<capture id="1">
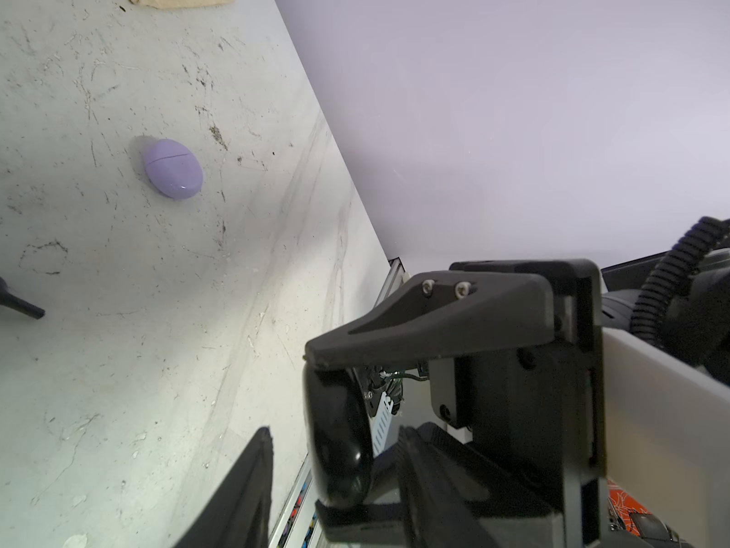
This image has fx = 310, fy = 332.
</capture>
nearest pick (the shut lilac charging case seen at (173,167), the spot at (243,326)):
the shut lilac charging case seen at (173,167)
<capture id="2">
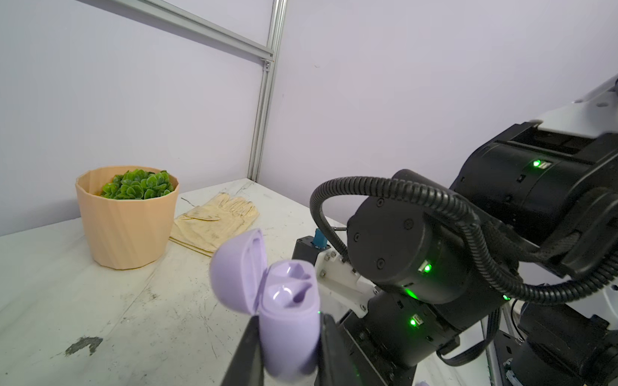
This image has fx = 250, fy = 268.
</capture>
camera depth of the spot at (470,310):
7 in
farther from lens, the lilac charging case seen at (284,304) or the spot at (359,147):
the spot at (359,147)
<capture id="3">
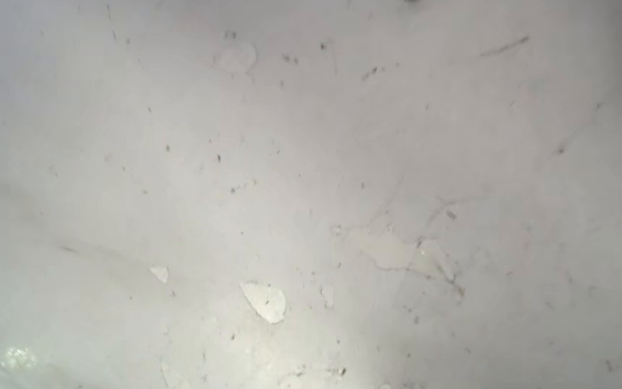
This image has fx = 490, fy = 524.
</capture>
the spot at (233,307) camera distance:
7 in
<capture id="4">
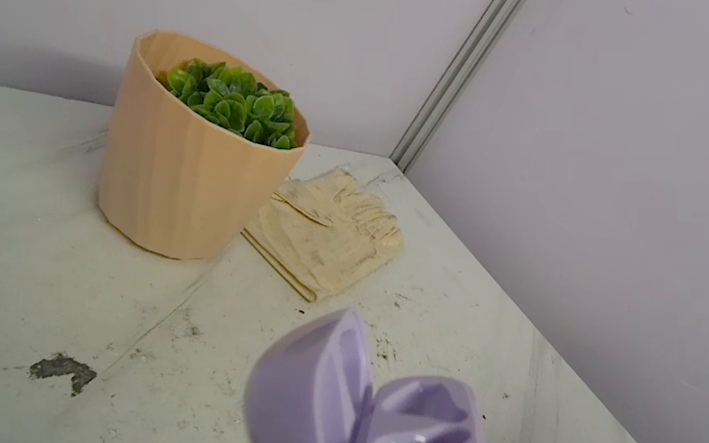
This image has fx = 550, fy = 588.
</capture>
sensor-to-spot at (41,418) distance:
12 in
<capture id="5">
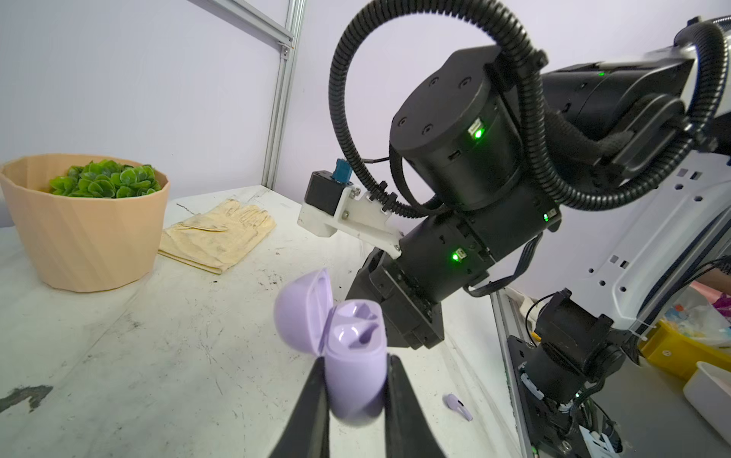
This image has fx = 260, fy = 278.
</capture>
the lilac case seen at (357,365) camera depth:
3 in
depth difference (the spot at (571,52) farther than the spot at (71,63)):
6 in
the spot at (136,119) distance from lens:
18 in
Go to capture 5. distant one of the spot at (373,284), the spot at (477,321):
the spot at (477,321)
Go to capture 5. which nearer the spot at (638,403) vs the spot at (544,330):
the spot at (544,330)
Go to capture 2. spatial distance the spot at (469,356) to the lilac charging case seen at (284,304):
8 in
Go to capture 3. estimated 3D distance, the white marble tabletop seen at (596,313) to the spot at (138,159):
6 in
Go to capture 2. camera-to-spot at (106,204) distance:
13 in
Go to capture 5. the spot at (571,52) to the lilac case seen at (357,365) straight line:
28 in
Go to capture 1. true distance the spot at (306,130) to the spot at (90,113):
14 in
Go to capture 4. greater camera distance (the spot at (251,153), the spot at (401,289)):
the spot at (401,289)
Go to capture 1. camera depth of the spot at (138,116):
10 in
